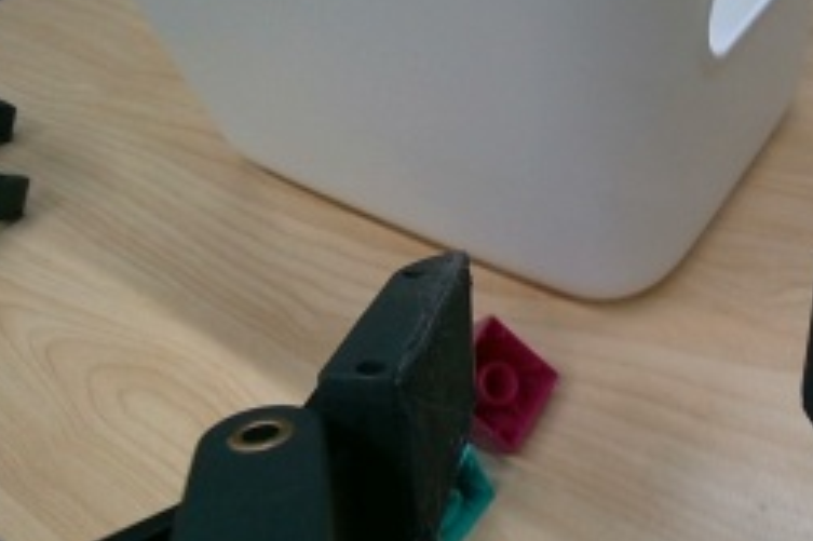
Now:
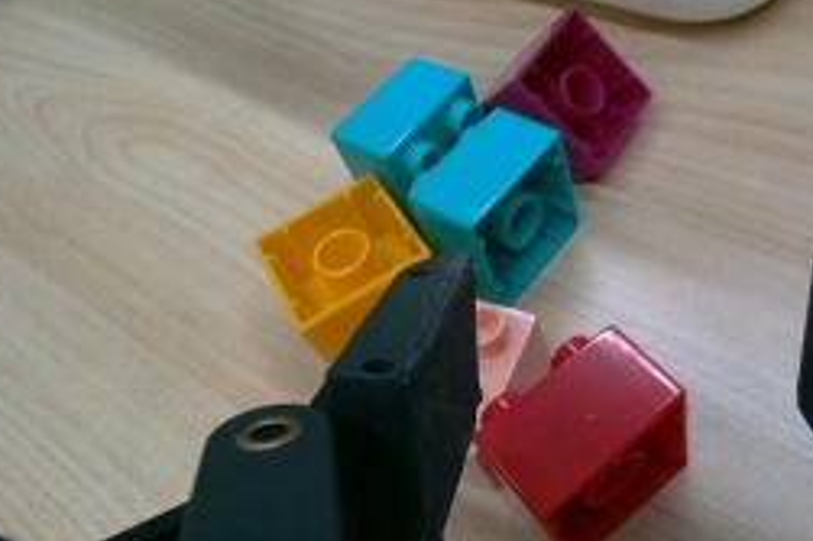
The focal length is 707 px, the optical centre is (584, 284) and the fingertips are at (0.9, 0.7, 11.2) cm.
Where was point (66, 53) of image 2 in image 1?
[74, 294]
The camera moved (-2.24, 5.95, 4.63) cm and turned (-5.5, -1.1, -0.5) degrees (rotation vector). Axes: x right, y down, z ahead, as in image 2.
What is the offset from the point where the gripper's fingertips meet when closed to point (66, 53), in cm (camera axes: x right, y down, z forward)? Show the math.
Match in image 1: (74, 294)
Lens distortion: small
Corrected for the turn = (74, 294) rotated by (5.5, 1.1, 0.5) degrees = (93, 222)
Disparity in y = 222 - 53 = 169 px
Pixels from centre = 222 - 284 = -62 px
Depth = (focal length × move down - pixels from centre × move ahead) / disparity = (707 × 5.95 - (-62) × 4.63) / 169 = (4206.65 - (-287.06)) / 169 = 4493.71 / 169 = 26.6 cm
Right of the camera ≈ -19.7 cm
Down from the camera ≈ -8.8 cm
Offset = (right, down, depth) - fingertips = (-19.7, -8.8, 26.6) - (0.9, 0.7, 11.2) = (-20.6, -9.5, 15.4) cm
Would the fingertips close on that exact spot? no
